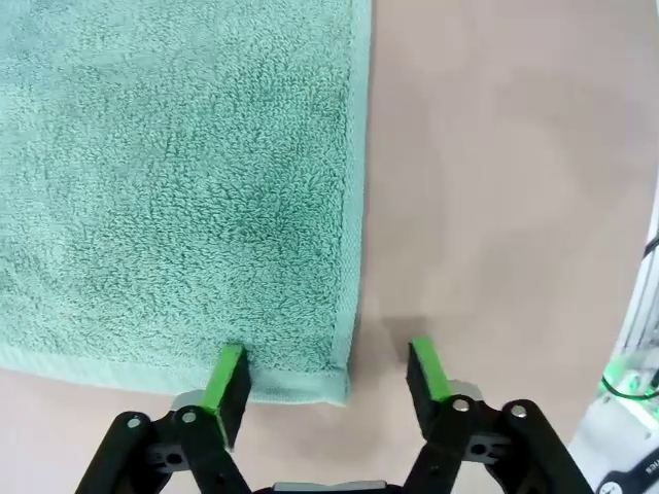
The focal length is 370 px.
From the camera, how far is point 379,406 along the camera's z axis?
16.1 centimetres

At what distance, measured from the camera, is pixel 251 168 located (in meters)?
0.12

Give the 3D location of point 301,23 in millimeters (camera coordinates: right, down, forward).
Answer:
(-9, -78, 110)

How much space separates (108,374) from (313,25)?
172mm

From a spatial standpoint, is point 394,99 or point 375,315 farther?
point 375,315

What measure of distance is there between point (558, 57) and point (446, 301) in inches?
4.40

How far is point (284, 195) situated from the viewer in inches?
5.05

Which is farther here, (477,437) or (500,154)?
(500,154)

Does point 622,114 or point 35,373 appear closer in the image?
point 622,114

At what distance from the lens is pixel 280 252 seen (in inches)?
5.32

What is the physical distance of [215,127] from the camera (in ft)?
0.39

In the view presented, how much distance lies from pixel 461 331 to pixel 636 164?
11.8 centimetres

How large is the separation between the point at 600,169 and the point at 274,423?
0.618 feet

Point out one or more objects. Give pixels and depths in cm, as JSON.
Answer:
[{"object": "tan table", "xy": [515, 154], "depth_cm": 12.7}, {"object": "towel", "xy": [186, 154], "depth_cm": 12.2}]

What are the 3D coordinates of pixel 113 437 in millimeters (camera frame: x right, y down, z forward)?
(-59, 51, 83)

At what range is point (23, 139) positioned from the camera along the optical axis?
114mm

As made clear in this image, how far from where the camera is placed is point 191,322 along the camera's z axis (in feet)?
0.47

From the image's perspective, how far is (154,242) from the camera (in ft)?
0.43
